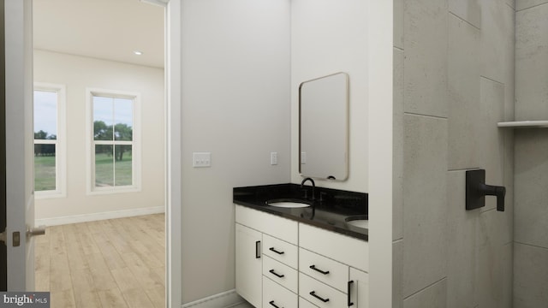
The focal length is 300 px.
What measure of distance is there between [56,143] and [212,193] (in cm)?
415

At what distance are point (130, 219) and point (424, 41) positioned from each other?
5.66m

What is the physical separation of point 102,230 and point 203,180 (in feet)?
10.9

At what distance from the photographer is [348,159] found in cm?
233

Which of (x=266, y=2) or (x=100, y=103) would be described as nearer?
(x=266, y=2)

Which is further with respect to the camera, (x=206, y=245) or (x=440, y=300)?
(x=206, y=245)

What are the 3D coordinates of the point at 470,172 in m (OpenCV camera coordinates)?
(0.74, 0.07, 1.14)

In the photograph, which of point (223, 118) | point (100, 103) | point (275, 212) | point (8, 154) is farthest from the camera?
point (100, 103)

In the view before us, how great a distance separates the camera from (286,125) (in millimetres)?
2840

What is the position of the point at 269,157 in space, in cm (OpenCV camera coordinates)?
(-4, 3, 273)

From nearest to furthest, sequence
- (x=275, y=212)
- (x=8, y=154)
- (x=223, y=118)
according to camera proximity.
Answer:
1. (x=8, y=154)
2. (x=275, y=212)
3. (x=223, y=118)

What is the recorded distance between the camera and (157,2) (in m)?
2.13

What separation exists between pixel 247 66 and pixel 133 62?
3.95 metres

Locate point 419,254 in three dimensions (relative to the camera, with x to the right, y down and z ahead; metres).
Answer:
(0.47, 0.32, 0.98)

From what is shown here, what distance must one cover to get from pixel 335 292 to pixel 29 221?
4.77 ft

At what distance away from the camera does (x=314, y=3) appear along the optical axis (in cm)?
259

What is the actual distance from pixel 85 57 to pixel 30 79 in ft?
15.1

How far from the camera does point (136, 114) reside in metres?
5.75

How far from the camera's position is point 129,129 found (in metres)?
5.81

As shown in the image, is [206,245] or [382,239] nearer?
[382,239]

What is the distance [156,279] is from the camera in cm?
297

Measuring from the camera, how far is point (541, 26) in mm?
1318

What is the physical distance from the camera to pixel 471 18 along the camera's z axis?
1149 millimetres
